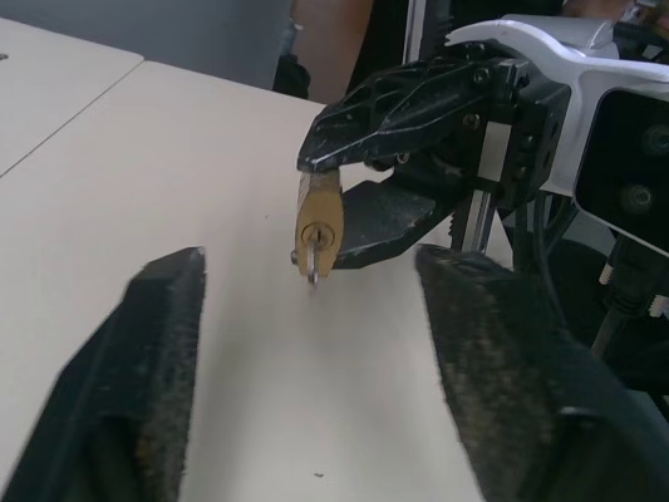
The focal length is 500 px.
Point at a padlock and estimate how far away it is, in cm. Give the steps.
Location: (318, 222)
Edges: (314, 283), (324, 172)
Size in the image = sqrt((324 - 314)^2 + (283 - 172)^2) = 111 px
Physical size: about 2.6 cm
Distance from the camera = focal length * physical size / size in the image = 500 * 2.6 / 111 = 11.7 cm
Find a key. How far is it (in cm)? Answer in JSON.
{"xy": [310, 267], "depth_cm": 11.5}
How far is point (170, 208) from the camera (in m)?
0.327
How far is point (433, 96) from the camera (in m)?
0.135
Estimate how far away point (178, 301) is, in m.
0.080
